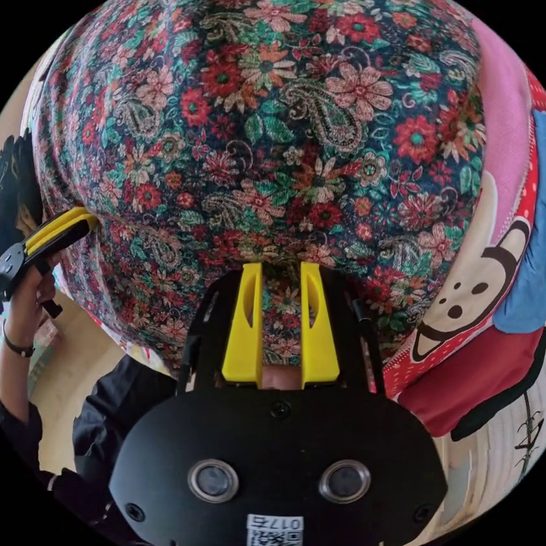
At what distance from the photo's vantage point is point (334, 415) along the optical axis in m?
0.04

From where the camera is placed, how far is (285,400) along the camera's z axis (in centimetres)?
4.6

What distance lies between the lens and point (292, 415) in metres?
0.04

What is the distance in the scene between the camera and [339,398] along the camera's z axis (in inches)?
1.79
